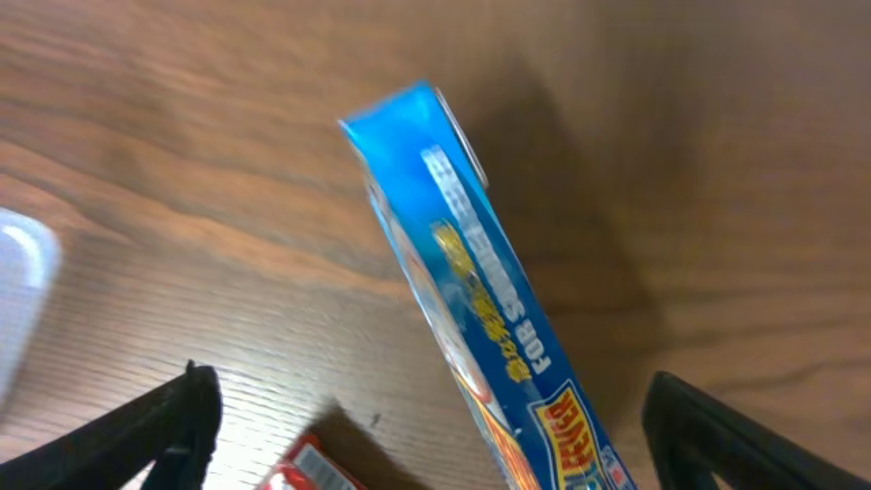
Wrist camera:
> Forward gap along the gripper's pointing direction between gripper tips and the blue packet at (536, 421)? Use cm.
approximately 0.6 cm
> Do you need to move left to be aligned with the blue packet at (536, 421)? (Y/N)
N
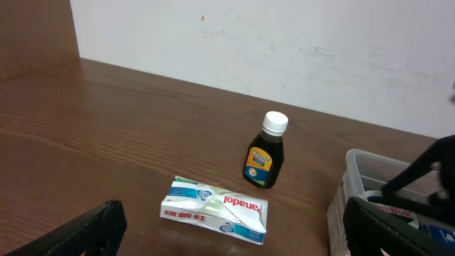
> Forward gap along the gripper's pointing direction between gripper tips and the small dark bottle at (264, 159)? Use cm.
approximately 19.3 cm
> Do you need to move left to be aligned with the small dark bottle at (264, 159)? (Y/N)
N
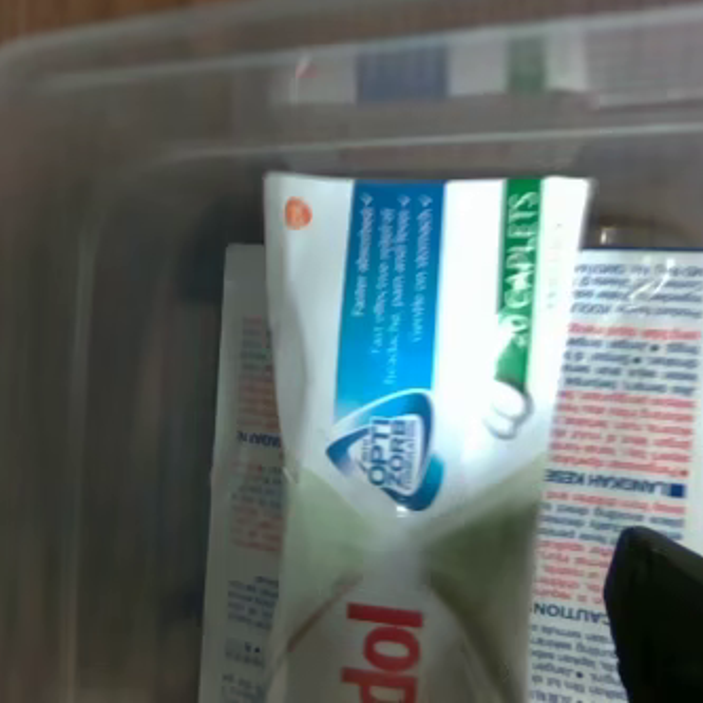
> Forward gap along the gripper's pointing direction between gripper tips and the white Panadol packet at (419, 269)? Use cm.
approximately 3.1 cm
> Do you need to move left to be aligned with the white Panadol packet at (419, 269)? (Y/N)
N
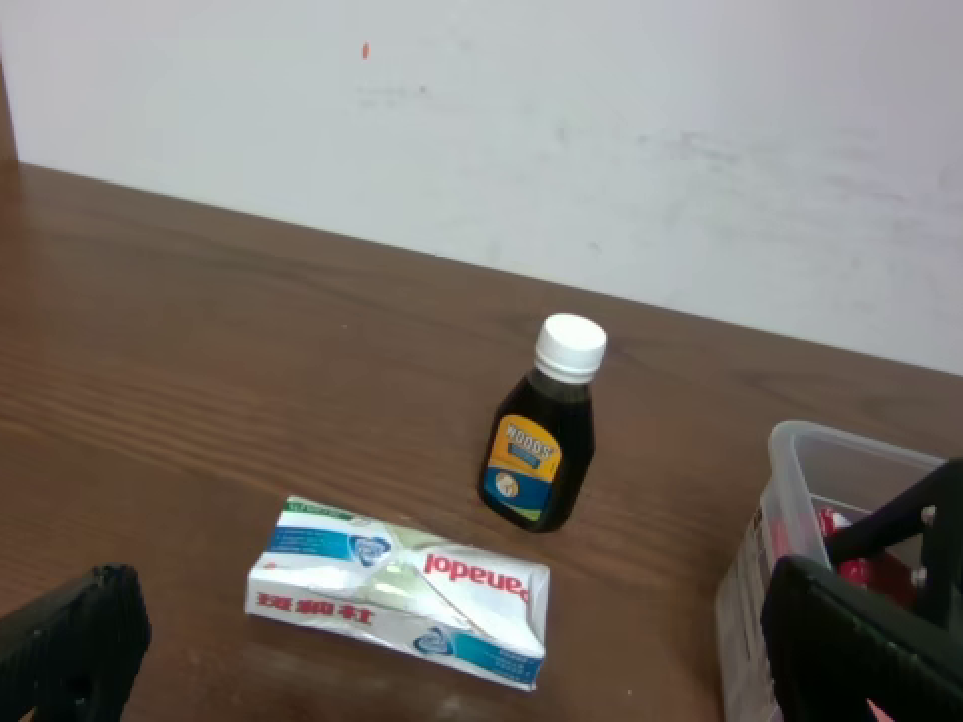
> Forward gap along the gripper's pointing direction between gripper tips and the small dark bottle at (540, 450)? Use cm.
approximately 19.3 cm
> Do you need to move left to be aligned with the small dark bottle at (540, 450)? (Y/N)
N
